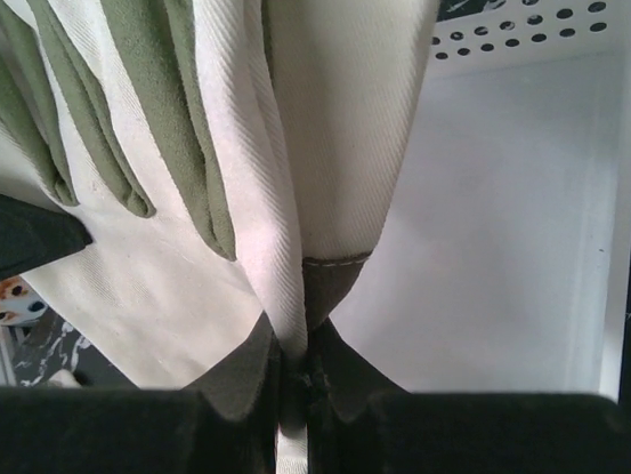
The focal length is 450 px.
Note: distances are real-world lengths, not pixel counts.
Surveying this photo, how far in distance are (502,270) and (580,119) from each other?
0.326 ft

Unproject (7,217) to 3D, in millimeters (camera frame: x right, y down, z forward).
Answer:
(-99, -6, 140)

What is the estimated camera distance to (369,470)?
1.36 inches

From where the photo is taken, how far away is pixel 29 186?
139 mm

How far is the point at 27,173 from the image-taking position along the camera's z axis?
135 millimetres

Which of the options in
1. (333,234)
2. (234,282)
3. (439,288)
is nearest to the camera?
(333,234)

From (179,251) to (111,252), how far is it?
3.0cm

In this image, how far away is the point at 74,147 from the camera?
0.124 m

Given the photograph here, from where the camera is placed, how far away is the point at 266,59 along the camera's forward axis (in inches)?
3.06

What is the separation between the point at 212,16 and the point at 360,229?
50 millimetres

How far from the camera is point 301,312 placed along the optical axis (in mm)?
99

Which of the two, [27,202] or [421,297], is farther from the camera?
[421,297]

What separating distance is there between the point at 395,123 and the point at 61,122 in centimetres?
9.3

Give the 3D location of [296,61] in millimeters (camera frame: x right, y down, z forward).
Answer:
(-3, -31, 79)

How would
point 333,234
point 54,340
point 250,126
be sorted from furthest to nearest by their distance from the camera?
point 54,340 > point 333,234 > point 250,126

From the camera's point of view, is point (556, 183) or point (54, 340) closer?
point (556, 183)

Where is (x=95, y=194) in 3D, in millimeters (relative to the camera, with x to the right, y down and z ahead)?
(-66, -13, 132)

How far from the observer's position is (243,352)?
9.8 centimetres

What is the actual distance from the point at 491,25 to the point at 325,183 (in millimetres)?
235

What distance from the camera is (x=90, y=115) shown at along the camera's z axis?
113mm

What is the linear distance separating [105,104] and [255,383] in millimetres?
76

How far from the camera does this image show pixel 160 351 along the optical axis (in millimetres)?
171

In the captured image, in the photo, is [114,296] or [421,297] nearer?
[114,296]
